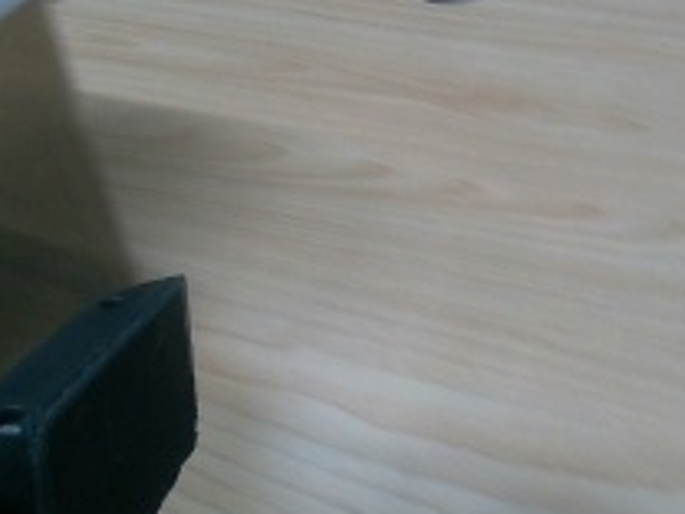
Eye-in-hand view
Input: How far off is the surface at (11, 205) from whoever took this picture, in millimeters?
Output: around 308 mm
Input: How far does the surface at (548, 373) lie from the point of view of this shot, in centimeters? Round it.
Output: around 22 cm
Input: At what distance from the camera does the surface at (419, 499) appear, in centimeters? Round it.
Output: around 20 cm
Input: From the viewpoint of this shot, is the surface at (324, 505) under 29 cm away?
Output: yes
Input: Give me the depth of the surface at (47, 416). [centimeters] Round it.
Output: around 6 cm
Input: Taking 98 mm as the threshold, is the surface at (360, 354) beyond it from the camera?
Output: yes
